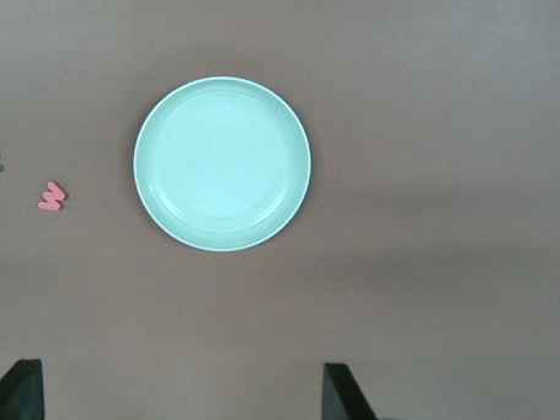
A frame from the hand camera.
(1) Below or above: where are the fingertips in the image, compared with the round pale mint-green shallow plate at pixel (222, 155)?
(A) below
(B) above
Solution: A
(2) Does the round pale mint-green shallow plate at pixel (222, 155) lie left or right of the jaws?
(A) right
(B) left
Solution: A
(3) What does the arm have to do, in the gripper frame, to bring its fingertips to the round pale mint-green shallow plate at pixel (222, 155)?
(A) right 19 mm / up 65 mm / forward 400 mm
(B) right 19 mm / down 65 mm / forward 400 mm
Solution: A
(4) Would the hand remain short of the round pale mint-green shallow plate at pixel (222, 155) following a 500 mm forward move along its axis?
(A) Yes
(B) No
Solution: B
